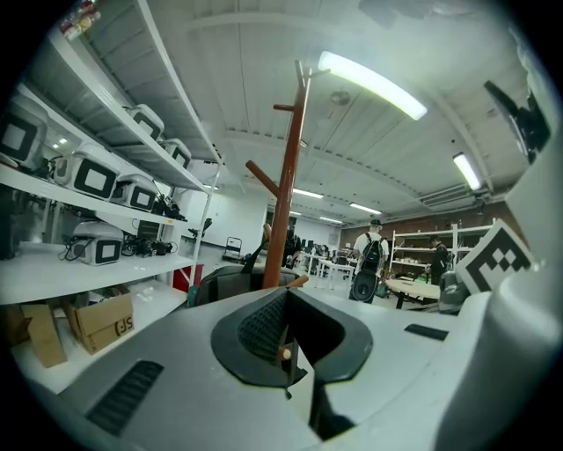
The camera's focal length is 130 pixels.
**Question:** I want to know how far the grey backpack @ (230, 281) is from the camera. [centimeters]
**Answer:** 22.9 cm

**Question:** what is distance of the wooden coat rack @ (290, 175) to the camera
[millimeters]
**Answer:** 258 mm

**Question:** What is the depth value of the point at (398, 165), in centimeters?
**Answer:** 195.6 cm

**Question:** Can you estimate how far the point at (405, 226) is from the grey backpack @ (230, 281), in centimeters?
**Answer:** 532.5 cm

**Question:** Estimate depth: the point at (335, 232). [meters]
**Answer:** 5.251 m

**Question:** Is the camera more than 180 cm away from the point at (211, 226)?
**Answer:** Yep

